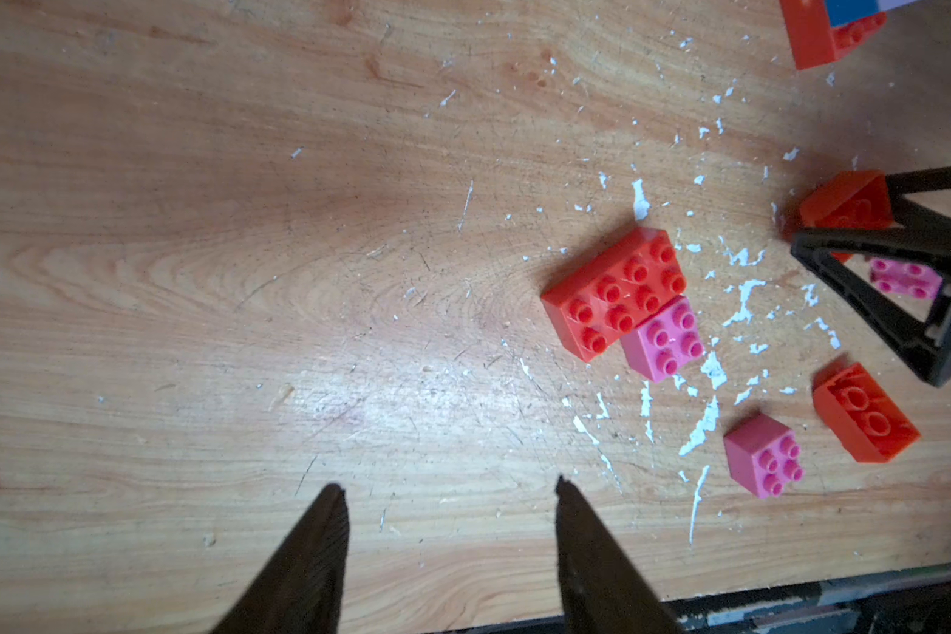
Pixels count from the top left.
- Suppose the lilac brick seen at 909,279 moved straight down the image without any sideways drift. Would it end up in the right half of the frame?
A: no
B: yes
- B
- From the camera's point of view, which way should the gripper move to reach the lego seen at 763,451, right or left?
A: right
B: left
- A
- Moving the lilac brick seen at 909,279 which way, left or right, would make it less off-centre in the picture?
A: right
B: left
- B
